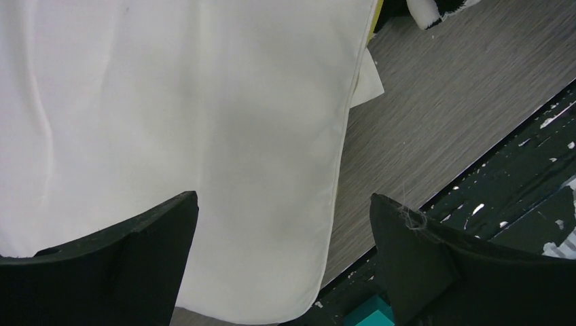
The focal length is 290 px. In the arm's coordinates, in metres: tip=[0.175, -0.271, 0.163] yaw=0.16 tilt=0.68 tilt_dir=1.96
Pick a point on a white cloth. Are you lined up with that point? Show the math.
White cloth: at (170, 98)
Going straight down, the gripper lands at: (305, 163)
Gap right in the image ≈ -0.097 m
Gap up in the image ≈ 0.052 m
Image right, in the arm's axes = (cos(yaw), sin(yaw)) = (cos(0.16), sin(0.16)) = (0.987, 0.159)
Image up, in the arm's axes = (-sin(yaw), cos(yaw)) = (-0.159, 0.987)
Move = gap right × image right + gap up × image up = -0.097 × (0.987, 0.159) + 0.052 × (-0.159, 0.987) = (-0.104, 0.036) m
New position = tip + move = (0.175, -0.271) + (-0.104, 0.036) = (0.071, -0.235) m
Length of the move = √((-0.104)² + 0.036²) = 0.110 m
Lined up (within 0.02 m)? 0.110 ≥ 0.02, so no
